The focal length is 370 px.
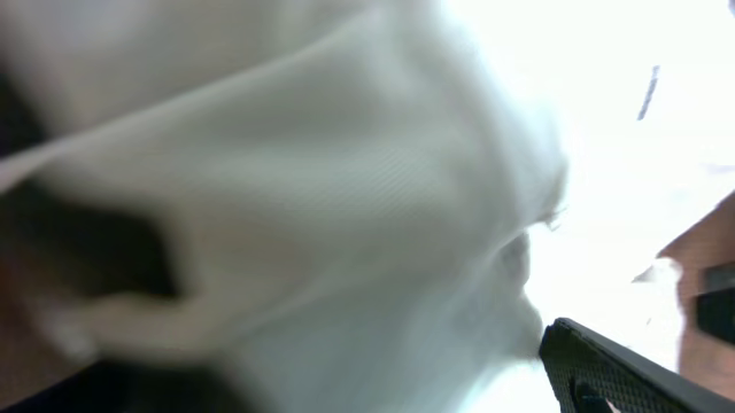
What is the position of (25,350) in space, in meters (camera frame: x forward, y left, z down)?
(0.081, 0.075, 0.031)

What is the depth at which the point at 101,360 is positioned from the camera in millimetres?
68

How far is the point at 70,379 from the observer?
0.062 meters

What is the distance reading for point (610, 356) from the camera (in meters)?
0.071

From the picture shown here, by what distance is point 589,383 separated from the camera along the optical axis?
80mm

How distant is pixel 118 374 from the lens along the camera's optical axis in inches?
2.67

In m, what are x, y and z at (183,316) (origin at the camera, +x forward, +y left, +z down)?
(0.095, 0.048, 0.028)

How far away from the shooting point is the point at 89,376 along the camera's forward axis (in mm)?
63

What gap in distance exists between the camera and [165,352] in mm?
84

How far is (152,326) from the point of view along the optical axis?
91 mm

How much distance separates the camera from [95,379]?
0.063m

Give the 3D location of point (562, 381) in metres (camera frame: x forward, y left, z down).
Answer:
(0.088, -0.046, 0.042)
